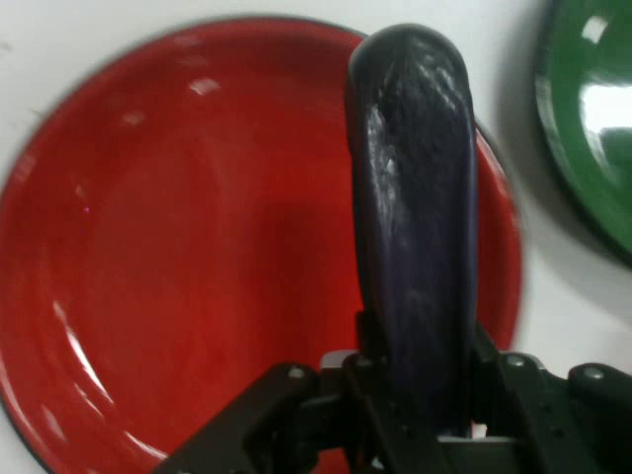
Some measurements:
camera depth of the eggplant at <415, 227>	5.8 inches
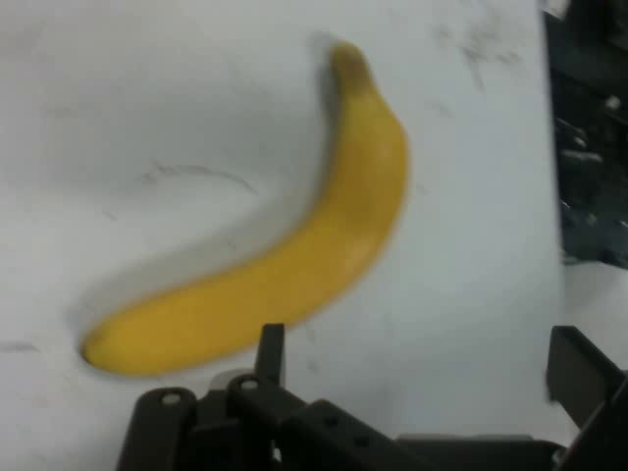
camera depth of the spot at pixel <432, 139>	12.2 inches
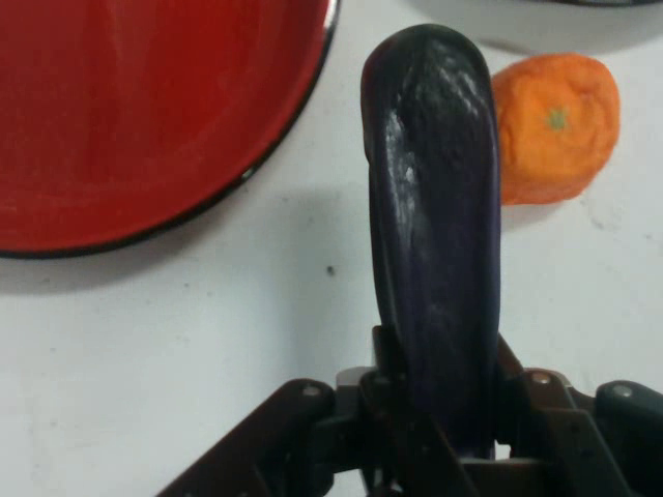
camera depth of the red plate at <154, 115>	11.1 inches
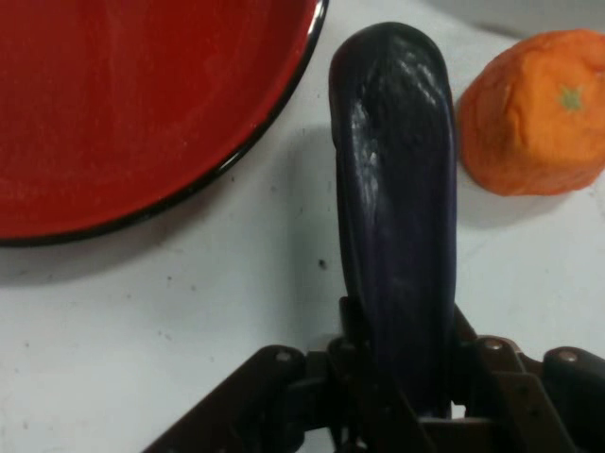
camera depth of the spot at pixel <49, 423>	9.5 inches
